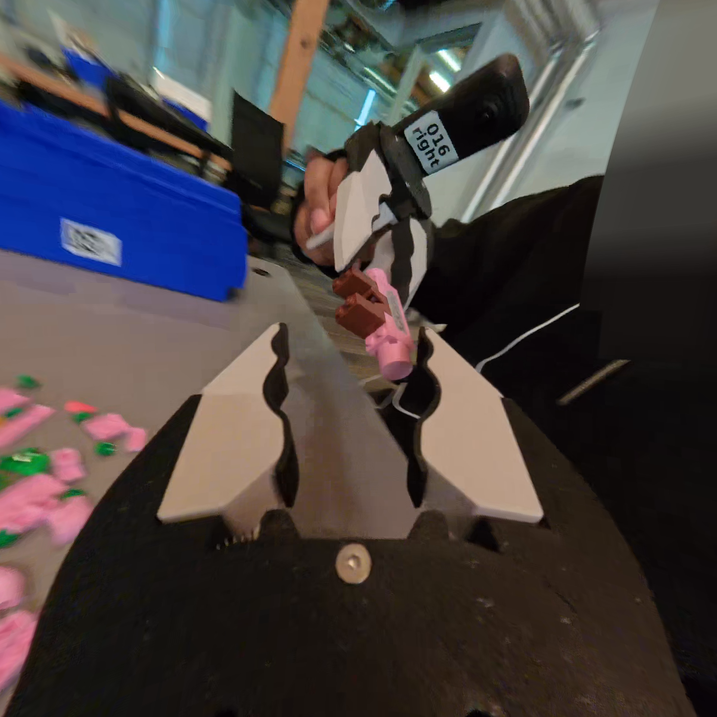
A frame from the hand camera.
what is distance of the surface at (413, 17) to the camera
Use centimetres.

~313.5 centimetres

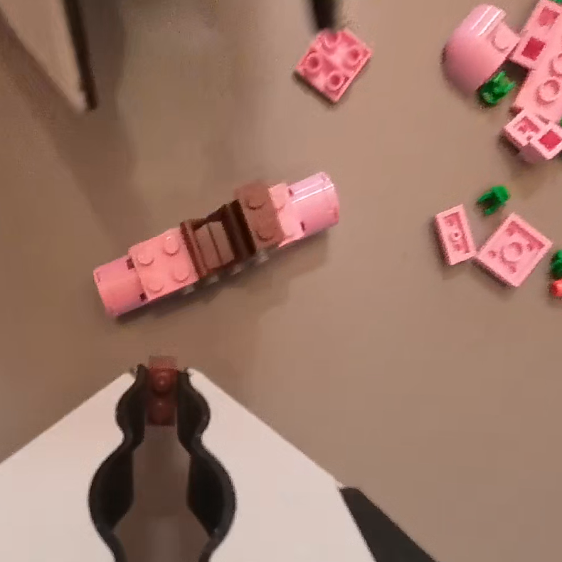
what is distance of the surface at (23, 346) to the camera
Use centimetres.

~17.9 centimetres

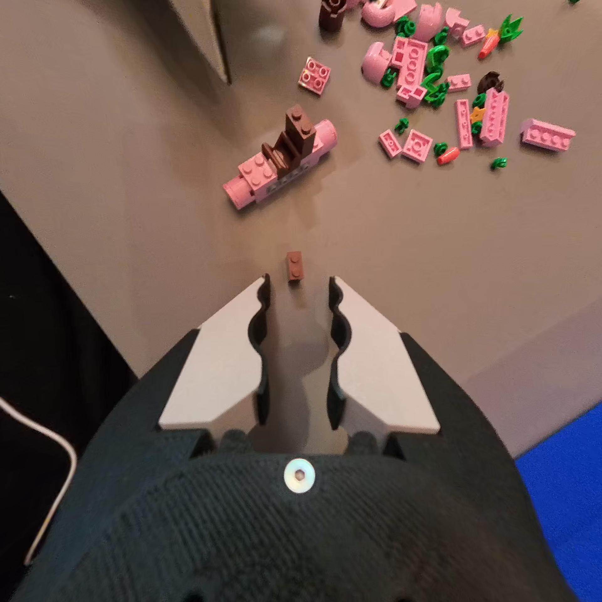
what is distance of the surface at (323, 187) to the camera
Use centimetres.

~16.5 centimetres

